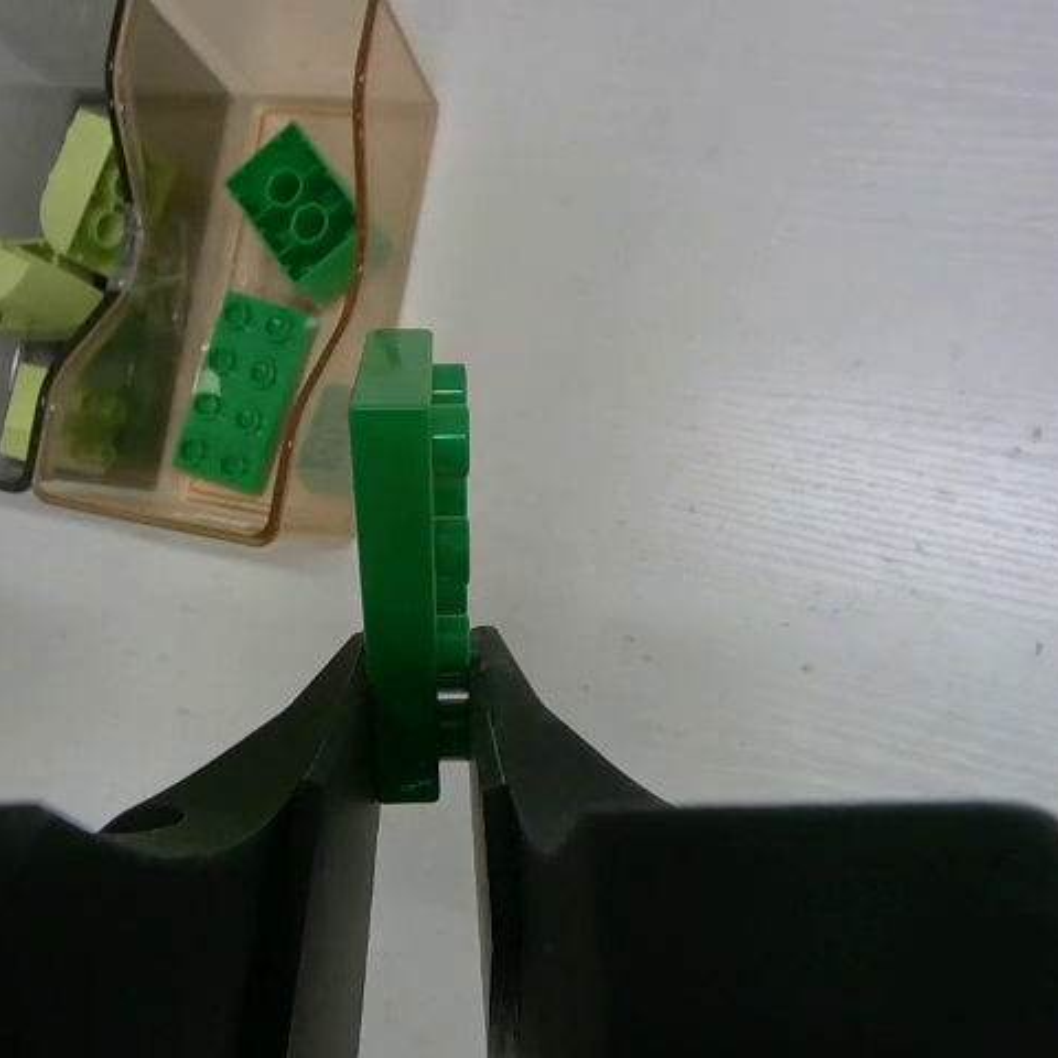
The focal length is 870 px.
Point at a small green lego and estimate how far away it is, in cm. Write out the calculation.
Position in the image: (256, 358)
Endpoints: (217, 482), (272, 303)
Span in the image = √((272 - 217)² + (482 - 303)²) = 187 px
Physical span ≈ 6.2 cm
Depth = focal length × physical span / span in the image = 870 × 6.2 / 187 = 28.8 cm
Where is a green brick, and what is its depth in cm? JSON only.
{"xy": [285, 188], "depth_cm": 28.3}
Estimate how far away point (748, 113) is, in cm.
26.3
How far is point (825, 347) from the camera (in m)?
0.25
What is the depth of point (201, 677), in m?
0.30
